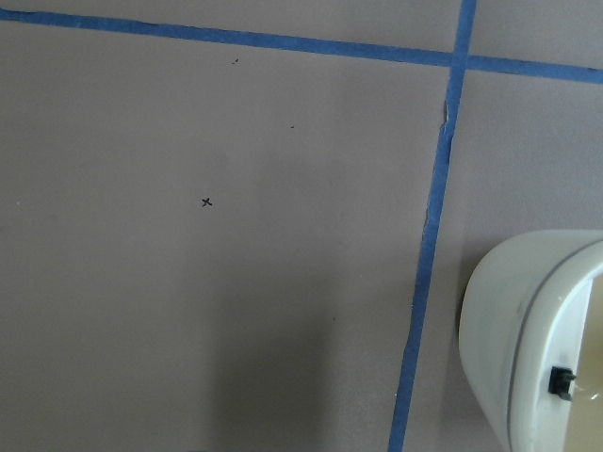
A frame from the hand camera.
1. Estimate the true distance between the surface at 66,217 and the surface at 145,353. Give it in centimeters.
around 12.4 cm
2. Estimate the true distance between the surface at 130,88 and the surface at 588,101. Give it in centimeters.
around 33.1 cm
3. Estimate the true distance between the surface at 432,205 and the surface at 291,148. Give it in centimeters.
around 11.1 cm
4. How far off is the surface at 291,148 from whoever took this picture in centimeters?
around 32.2 cm
